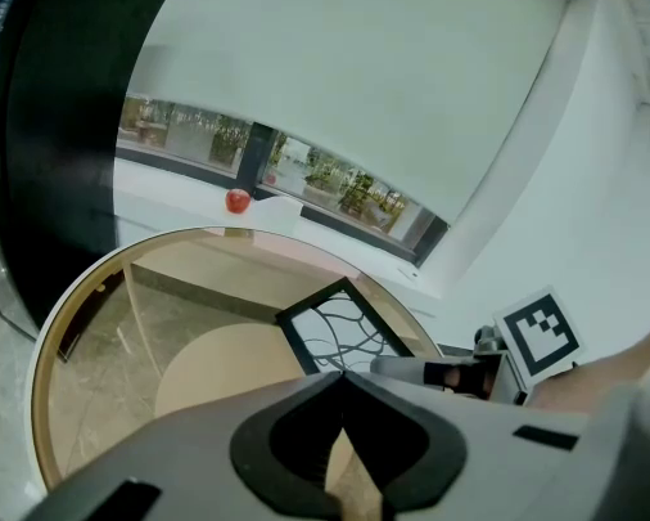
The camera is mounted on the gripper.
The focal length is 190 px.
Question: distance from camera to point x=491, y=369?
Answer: The camera sees point x=491, y=369 at a depth of 10.6cm.

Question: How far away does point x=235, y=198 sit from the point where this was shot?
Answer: Looking through the camera, point x=235, y=198 is about 59.2cm away.

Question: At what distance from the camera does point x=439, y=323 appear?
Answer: From the lens, point x=439, y=323 is about 85.3cm away.

